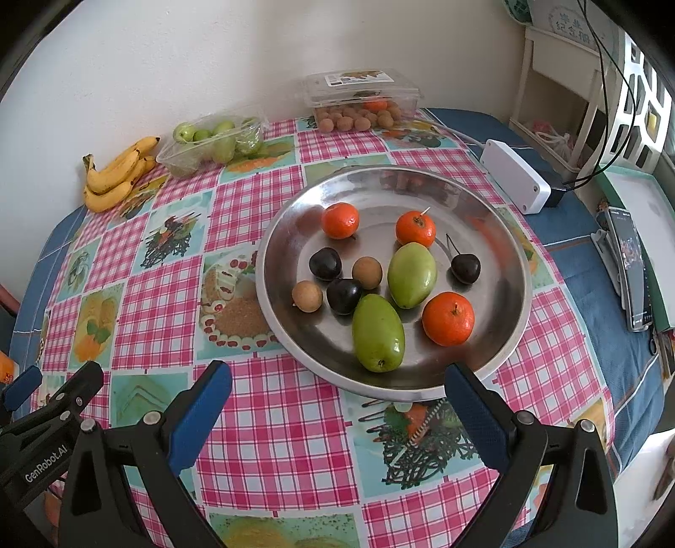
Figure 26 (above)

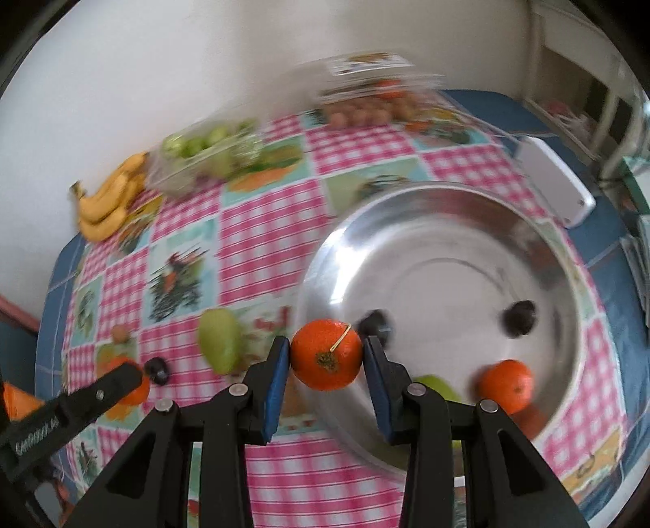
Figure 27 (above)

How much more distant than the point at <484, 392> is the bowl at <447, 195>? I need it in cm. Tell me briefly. About 6.0 centimetres further away.
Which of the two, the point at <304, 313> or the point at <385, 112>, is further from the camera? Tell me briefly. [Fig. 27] Probably the point at <385, 112>.
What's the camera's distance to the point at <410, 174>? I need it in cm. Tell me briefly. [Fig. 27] About 24.2 centimetres from the camera.
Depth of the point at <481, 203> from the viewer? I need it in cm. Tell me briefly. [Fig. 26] Its depth is about 22.1 centimetres.
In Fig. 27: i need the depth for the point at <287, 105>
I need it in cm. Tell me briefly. About 34.7 centimetres from the camera.
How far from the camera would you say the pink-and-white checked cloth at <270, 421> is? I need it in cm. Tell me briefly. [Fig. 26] Depth: 16.9 centimetres.
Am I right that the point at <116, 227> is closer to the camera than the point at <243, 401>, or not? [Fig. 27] No.
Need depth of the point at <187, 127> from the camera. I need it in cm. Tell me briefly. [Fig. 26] The camera is 33.5 centimetres from the point at <187, 127>.
